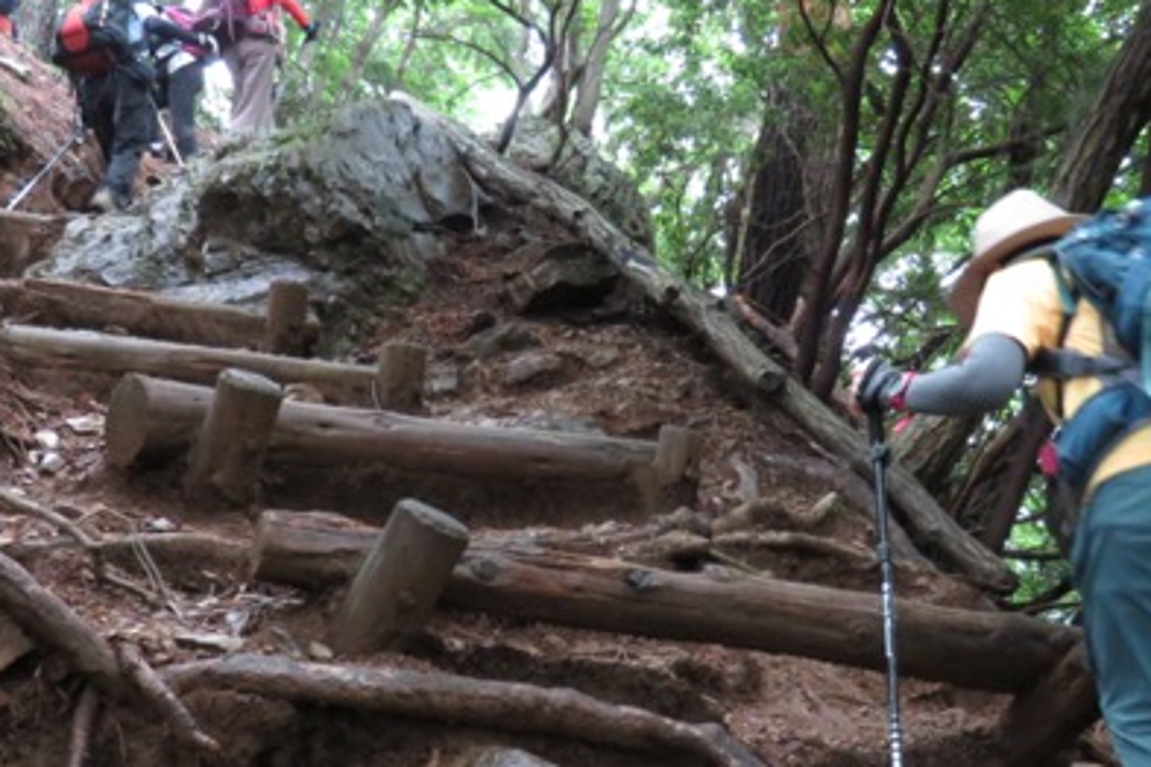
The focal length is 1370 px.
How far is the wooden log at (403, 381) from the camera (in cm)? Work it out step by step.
Endpoints: (400, 340), (400, 412)
Real size ≈ 35.6 cm
Size in the image = 412 − 340 = 72 px
Depth = focal length × real size / size in the image = 1370 × 35.6 / 72 = 677.4 cm
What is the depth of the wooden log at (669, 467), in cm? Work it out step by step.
Endpoints: (691, 428), (644, 507)
Real size ≈ 42.5 cm
Size in the image = √((691 − 644)² + (507 − 428)²) = 92 px
Depth = focal length × real size / size in the image = 1370 × 42.5 / 92 = 632.9 cm
